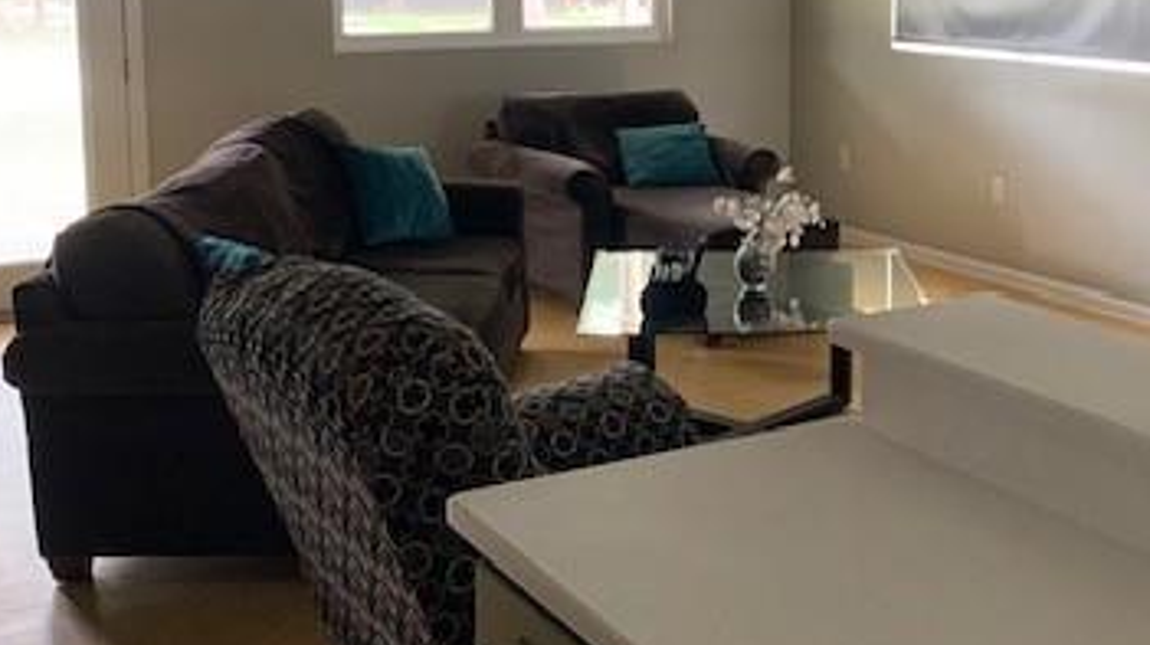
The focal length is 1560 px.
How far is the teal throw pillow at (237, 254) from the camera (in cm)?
361.6
